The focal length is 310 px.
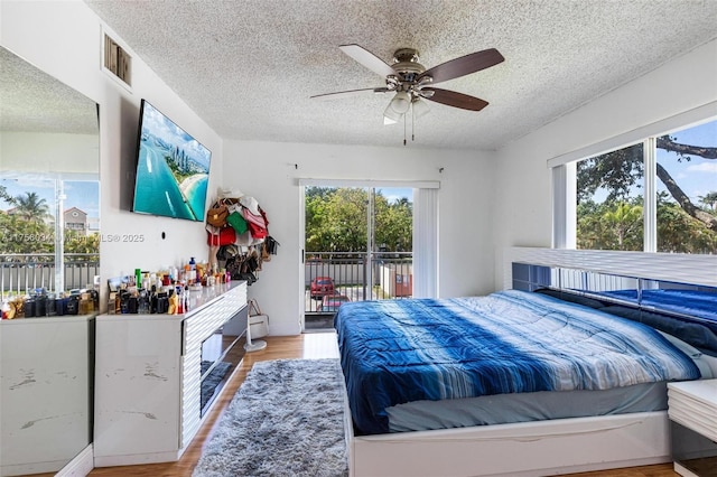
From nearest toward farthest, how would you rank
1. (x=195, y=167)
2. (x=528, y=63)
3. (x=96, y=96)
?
(x=96, y=96), (x=528, y=63), (x=195, y=167)

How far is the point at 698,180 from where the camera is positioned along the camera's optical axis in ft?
6.69

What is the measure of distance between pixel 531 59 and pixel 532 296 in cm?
207

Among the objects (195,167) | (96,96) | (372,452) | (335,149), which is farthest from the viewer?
(335,149)

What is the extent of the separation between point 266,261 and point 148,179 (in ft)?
6.70

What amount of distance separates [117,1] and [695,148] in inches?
142

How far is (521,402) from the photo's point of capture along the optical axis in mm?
1602

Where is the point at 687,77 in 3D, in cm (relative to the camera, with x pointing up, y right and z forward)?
(106, 216, 204)

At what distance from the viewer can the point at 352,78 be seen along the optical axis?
2.42m

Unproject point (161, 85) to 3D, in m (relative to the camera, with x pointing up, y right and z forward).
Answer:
(1.23, -1.58, 2.49)

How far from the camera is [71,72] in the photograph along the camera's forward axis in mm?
1598

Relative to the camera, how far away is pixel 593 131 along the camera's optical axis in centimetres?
277

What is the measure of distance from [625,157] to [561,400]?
2112mm

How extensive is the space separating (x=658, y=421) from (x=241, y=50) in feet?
10.9

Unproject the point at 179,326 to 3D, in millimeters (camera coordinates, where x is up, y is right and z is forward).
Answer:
(-502, -1020, 1774)

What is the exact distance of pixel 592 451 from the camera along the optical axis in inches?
65.0

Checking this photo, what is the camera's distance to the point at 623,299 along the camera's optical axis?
242 centimetres

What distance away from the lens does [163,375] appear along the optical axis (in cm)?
176

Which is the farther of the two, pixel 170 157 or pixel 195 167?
pixel 195 167

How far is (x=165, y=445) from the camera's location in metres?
1.76

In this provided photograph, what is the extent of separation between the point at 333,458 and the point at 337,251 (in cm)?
326

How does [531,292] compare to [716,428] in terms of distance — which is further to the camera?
[531,292]

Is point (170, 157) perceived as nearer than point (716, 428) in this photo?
No
